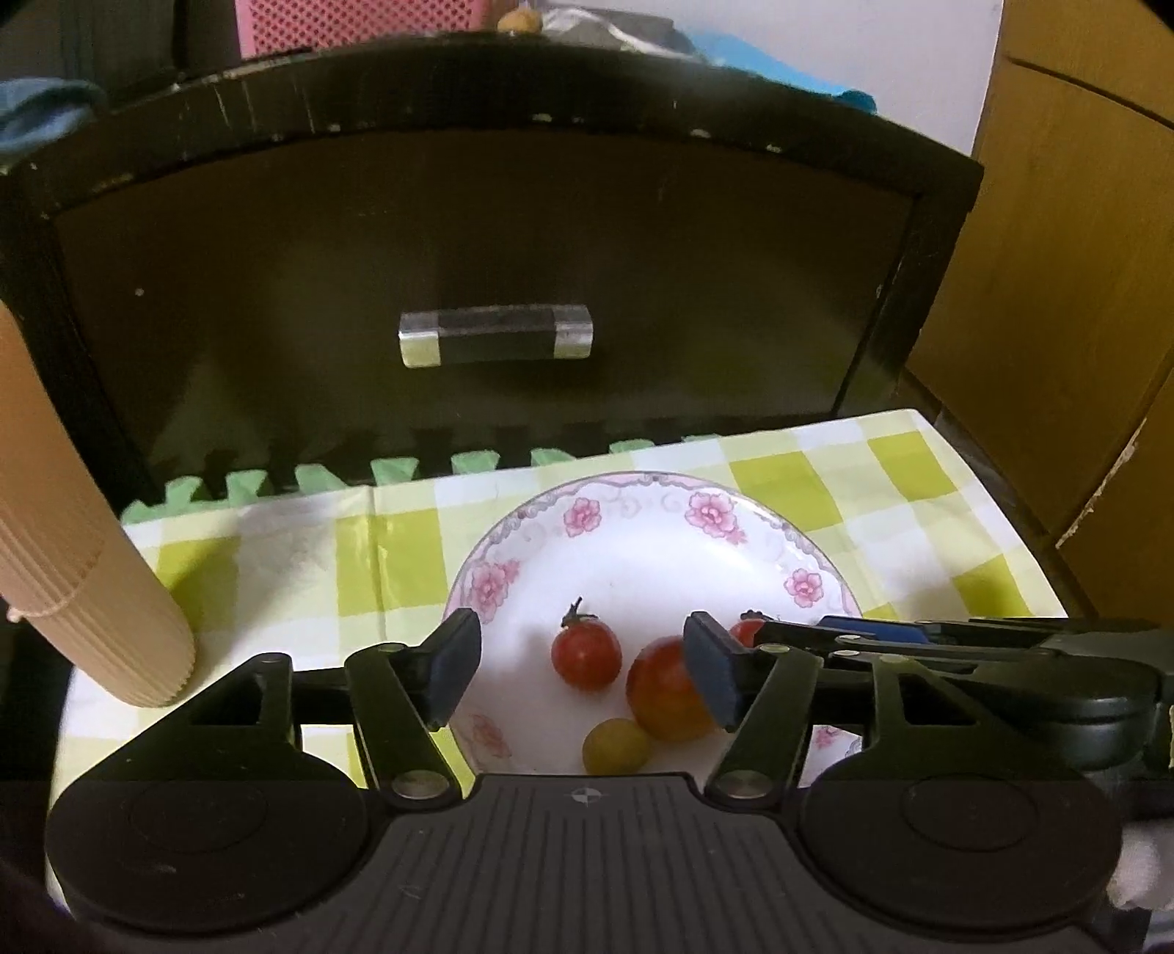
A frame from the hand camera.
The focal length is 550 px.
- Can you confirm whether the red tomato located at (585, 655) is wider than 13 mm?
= yes
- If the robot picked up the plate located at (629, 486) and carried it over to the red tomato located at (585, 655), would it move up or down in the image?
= down
